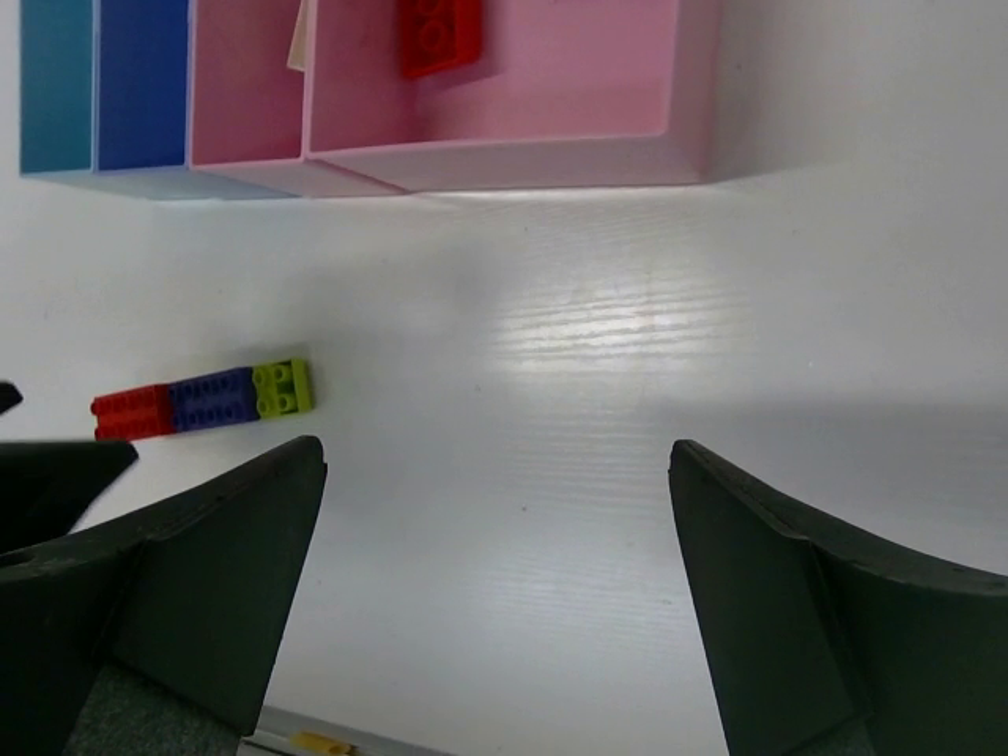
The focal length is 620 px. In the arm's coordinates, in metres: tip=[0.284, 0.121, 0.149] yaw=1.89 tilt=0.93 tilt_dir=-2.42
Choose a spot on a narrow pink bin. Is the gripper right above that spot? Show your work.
Narrow pink bin: pixel (244, 79)
Spot straight below the gripper: (652, 407)
Gap right in the image ≈ -0.187 m
Gap up in the image ≈ 0.157 m
Image right, in the arm's axes = (cos(yaw), sin(yaw)) = (cos(1.89), sin(1.89)) = (-0.314, 0.949)
Image up, in the arm's axes = (-sin(yaw), cos(yaw)) = (-0.949, -0.314)
Move = gap right * image right + gap up * image up = -0.187 * (-0.314, 0.949) + 0.157 * (-0.949, -0.314) = (-0.090, -0.227) m
Goal = tip + move = (0.284, 0.121) + (-0.090, -0.227) = (0.194, -0.106) m
Distance to move = sqrt((-0.090)^2 + (-0.227)^2) = 0.244 m
Lined up (within 0.02 m)? 0.244 >= 0.02, so no
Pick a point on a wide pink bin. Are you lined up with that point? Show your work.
Wide pink bin: pixel (629, 95)
Spot straight below the gripper: (652, 407)
Gap right in the image ≈ -0.008 m
Gap up in the image ≈ 0.131 m
Image right, in the arm's axes = (cos(yaw), sin(yaw)) = (cos(1.89), sin(1.89)) = (-0.314, 0.949)
Image up, in the arm's axes = (-sin(yaw), cos(yaw)) = (-0.949, -0.314)
Move = gap right * image right + gap up * image up = -0.008 * (-0.314, 0.949) + 0.131 * (-0.949, -0.314) = (-0.122, -0.049) m
Goal = tip + move = (0.284, 0.121) + (-0.122, -0.049) = (0.162, 0.072) m
Distance to move = sqrt((-0.122)^2 + (-0.049)^2) = 0.131 m
Lined up (within 0.02 m)? 0.131 >= 0.02, so no
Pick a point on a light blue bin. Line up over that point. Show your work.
Light blue bin: pixel (54, 79)
Spot straight below the gripper: (652, 407)
Gap right in the image ≈ -0.323 m
Gap up in the image ≈ 0.177 m
Image right, in the arm's axes = (cos(yaw), sin(yaw)) = (cos(1.89), sin(1.89)) = (-0.314, 0.949)
Image up, in the arm's axes = (-sin(yaw), cos(yaw)) = (-0.949, -0.314)
Move = gap right * image right + gap up * image up = -0.323 * (-0.314, 0.949) + 0.177 * (-0.949, -0.314) = (-0.067, -0.362) m
Goal = tip + move = (0.284, 0.121) + (-0.067, -0.362) = (0.217, -0.241) m
Distance to move = sqrt((-0.067)^2 + (-0.362)^2) = 0.368 m
Lined up before the move (within 0.02 m)? 0.368 >= 0.02, so no
